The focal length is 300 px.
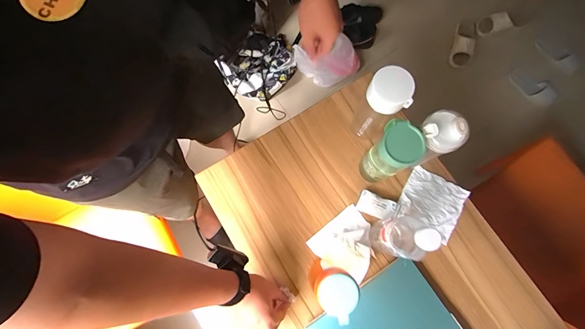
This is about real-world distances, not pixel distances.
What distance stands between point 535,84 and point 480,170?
0.59m

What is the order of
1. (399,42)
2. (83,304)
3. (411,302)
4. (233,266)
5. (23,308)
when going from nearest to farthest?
(23,308) < (83,304) < (233,266) < (411,302) < (399,42)

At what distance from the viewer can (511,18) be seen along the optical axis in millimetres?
1572

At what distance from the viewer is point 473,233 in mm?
645

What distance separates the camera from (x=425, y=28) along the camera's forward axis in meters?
1.95

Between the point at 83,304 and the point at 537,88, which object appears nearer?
the point at 83,304

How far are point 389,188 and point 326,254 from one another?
200mm

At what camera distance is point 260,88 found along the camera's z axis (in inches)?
57.77

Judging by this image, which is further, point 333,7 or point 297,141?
point 297,141

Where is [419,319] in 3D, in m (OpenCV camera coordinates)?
(0.244, 0.299, 0.577)

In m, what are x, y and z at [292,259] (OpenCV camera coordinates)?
(0.000, 0.198, 0.627)

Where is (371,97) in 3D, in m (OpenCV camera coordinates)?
(0.137, -0.116, 0.522)

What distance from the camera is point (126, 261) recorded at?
0.33 metres

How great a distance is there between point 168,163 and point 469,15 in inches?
75.69

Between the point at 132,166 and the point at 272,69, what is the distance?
3.485 feet

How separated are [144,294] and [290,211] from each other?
1.163 ft

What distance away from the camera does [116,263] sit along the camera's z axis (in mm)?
323

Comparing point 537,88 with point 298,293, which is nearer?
point 298,293

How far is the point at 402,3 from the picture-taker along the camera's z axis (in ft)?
6.70

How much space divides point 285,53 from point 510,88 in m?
1.39

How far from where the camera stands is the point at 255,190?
2.165 ft

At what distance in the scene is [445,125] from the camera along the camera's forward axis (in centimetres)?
51.1

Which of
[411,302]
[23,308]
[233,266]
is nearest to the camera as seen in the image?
[23,308]
